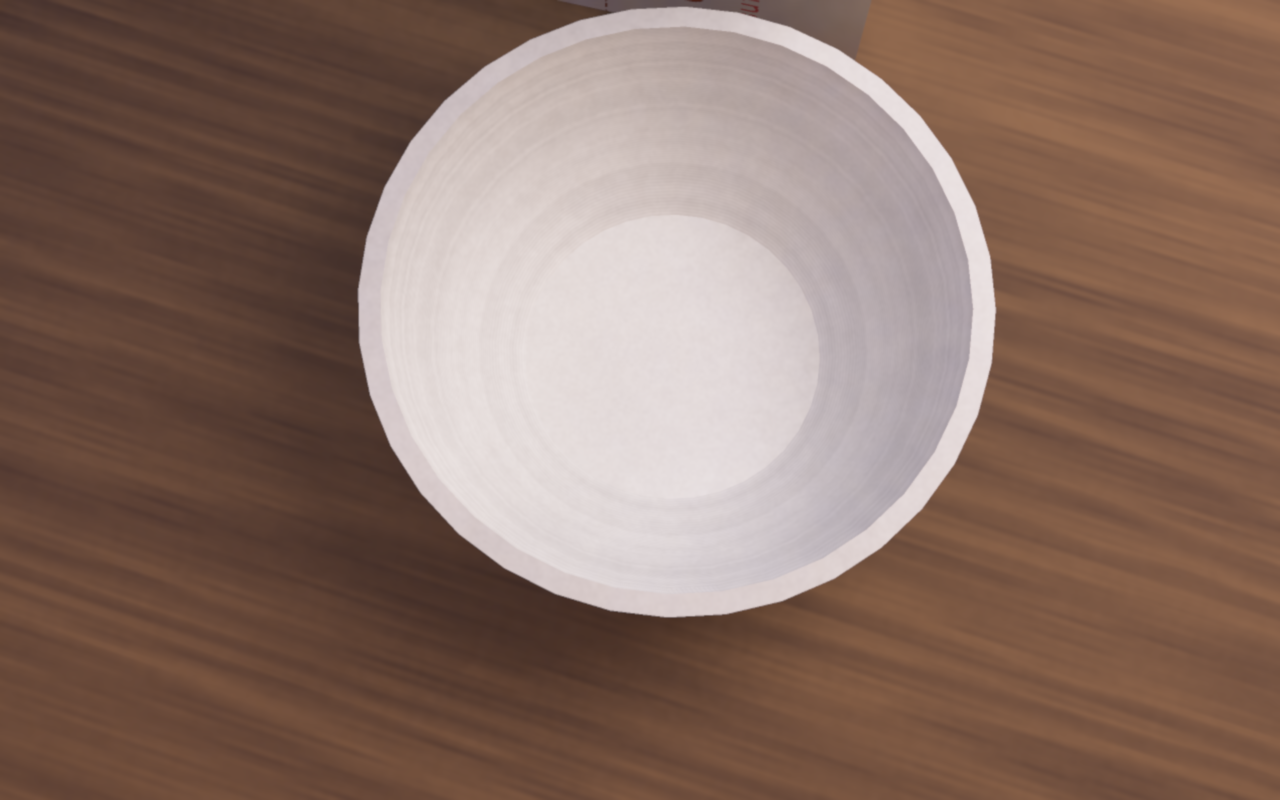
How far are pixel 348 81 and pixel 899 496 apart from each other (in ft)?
0.367

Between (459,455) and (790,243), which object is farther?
(790,243)

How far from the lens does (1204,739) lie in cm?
27.6

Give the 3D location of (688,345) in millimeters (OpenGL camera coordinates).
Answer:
(7, 8, -285)

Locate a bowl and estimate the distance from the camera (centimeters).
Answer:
(676, 311), 28.7 centimeters

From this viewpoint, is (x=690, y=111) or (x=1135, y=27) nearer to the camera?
(x=690, y=111)

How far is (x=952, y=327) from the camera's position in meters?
0.264

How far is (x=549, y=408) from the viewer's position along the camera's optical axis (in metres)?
0.283

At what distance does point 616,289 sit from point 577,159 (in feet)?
0.066

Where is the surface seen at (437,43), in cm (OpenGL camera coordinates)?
(-3.2, 5.6, -30.2)

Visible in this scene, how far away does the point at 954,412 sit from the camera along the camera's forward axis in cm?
25.5

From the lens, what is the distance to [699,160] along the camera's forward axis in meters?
0.287

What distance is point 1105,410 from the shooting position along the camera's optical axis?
11.32 inches

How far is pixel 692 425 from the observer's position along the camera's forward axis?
0.282 m

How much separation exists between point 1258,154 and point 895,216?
2.56 inches

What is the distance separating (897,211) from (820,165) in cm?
1.4

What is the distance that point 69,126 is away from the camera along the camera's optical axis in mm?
298
